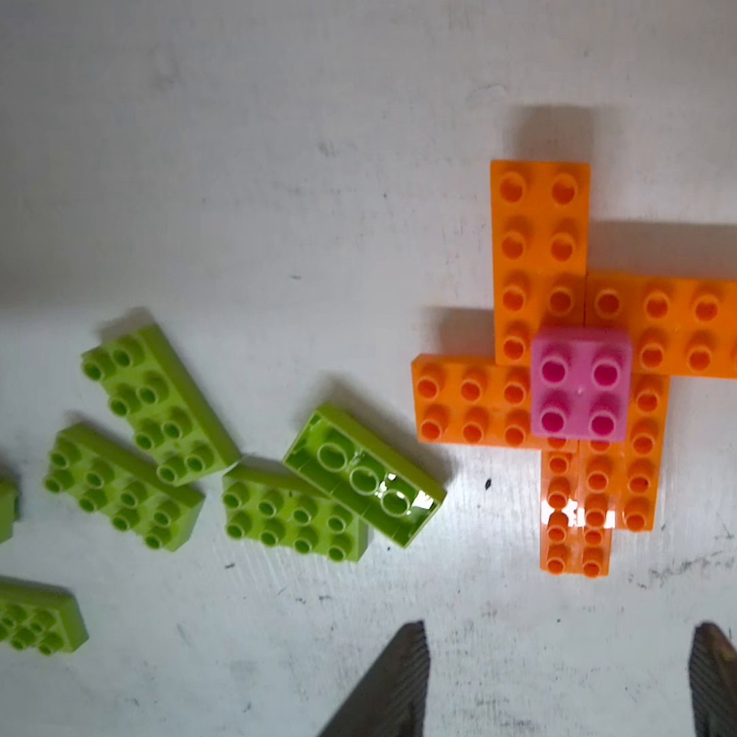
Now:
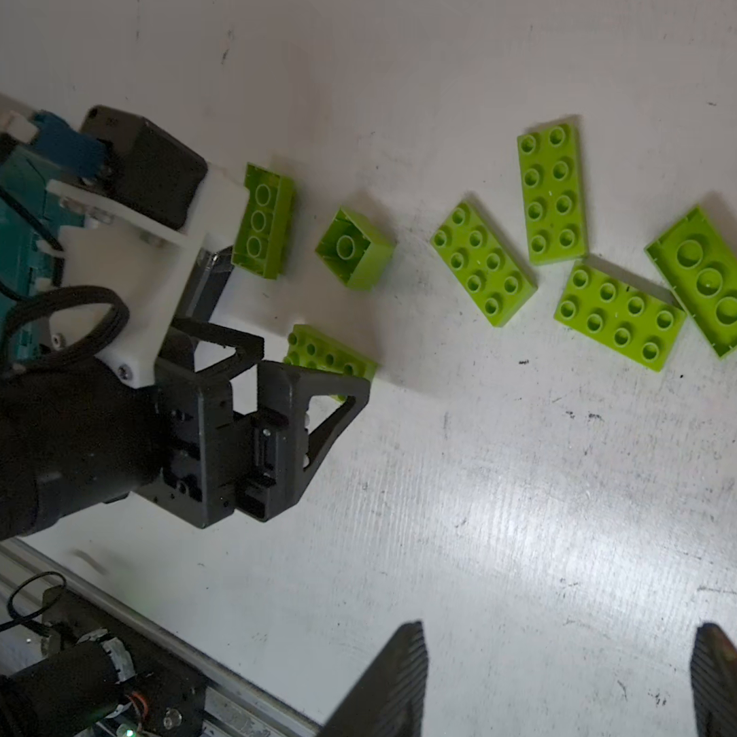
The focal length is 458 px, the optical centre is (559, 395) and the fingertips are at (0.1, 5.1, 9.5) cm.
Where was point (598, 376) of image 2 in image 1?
[310, 564]
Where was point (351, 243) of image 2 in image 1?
out of view
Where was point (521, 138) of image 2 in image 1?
[85, 358]
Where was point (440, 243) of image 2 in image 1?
[57, 488]
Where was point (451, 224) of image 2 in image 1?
[58, 466]
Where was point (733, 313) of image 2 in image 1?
[400, 503]
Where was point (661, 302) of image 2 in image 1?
[329, 502]
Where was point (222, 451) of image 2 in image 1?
out of view
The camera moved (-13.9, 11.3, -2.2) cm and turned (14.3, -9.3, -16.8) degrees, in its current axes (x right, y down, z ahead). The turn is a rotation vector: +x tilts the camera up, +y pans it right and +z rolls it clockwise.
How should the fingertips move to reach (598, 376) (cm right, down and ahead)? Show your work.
Match in image 1: (310, 564)
Lens distortion: small
Without the rotation = (310, 564) rotated by (-14.3, 9.3, 16.8) degrees = (323, 612)
Shift in x = 323 − 598 = -275 px
Pixels from centre = 323 − 559 = -236 px
Depth = (focal length × move right − pixels from centre × move ahead) ÷ shift = (458 × (-13.9) − (-236) × (-2.2)) ÷ (-275) = (-6366.2 − 519.2) ÷ (-275) = -6885.4 ÷ (-275) = 25.0 cm
Right of the camera = (x − centre x) × depth ÷ focal length = (598 − 559) × 25.0 ÷ 458 = 2.1 cm
Down from the camera = (y − centre y) × depth ÷ focal length = (376 − 395) × 25.0 ÷ 458 = -1.0 cm
Offset = (right, down, depth) − fingertips = (2.1, -1.0, 25.0) − (0.1, 5.1, 9.5) = (2.0, -6.1, 15.5) cm
If I closed now, would that point be between the fingertips? no
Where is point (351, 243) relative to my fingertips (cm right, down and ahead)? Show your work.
Match in image 1: out of view, so can't triangulate
Depth by eye ≈ 27.6 cm
Right of the camera ≈ -12.6 cm
Down from the camera ≈ -8.6 cm
Offset = (right, down, depth) − fingertips = (-12.6, -8.6, 27.6) − (0.1, 5.1, 9.5) = (-12.7, -13.7, 18.1) cm
If I closed now, would that point be between the fingertips? no
